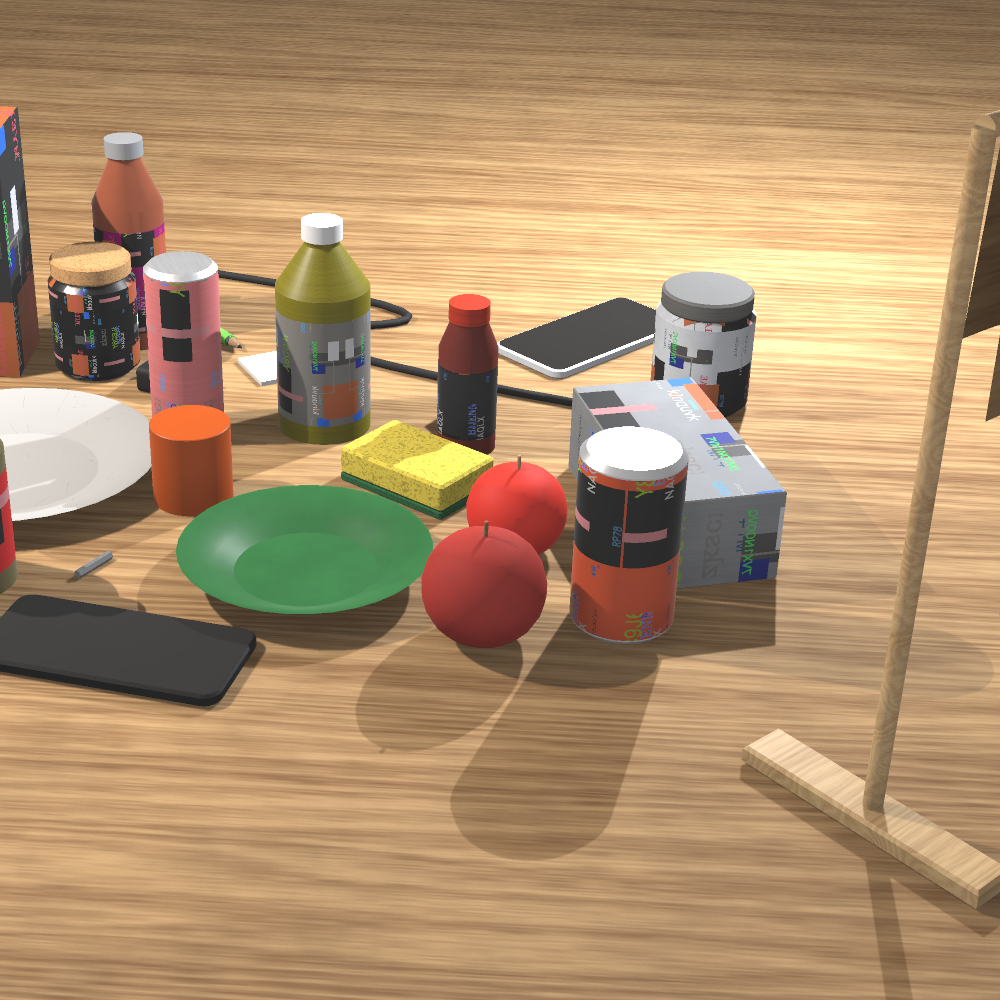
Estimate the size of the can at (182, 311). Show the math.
True span ~ 11.0 cm
Edges: (179, 251), (188, 404)
Span in pixels = sqrt((188 - 179)**2 + (404 - 251)**2) = 153 px
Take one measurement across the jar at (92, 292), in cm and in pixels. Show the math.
True span ~ 10.8 cm
Edges: (89, 242), (98, 380)
Span in pixels = sqrt((98 - 89)**2 + (380 - 242)**2) = 138 px
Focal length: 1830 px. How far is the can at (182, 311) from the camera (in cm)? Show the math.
Distance = focal length * true span / span in pixels = 1830 * 11.0 / 153 = 131.6 cm
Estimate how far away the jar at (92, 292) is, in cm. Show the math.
Distance = focal length * true span / span in pixels = 1830 * 10.8 / 138 = 143.2 cm
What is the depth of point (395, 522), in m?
1.230
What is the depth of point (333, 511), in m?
1.248
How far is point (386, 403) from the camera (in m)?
1.426
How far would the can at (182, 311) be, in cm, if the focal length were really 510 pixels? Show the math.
Distance = focal length * true span / span in pixels = 510 * 11.0 / 153 = 36.7 cm
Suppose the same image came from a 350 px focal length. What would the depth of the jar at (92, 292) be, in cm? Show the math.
Distance = focal length * true span / span in pixels = 350 * 10.8 / 138 = 27.4 cm
